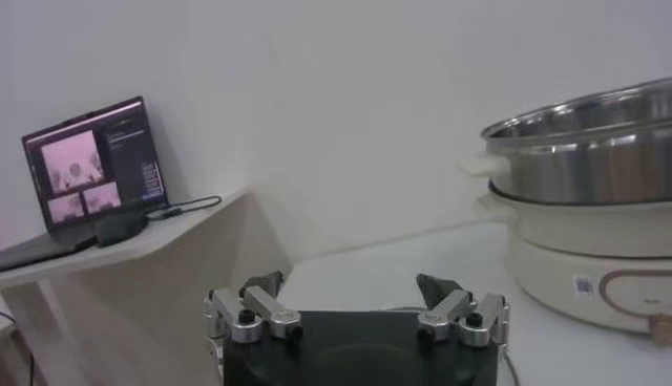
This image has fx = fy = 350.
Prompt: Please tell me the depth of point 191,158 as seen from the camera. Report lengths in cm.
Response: About 80.6 cm.

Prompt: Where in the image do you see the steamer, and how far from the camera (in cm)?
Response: 588,147, 31.9 cm

